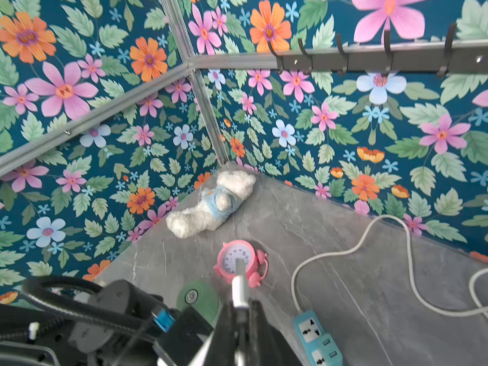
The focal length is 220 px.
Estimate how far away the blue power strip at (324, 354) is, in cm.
39.7
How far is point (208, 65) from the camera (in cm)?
72.1
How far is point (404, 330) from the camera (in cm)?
43.4
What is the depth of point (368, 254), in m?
0.553
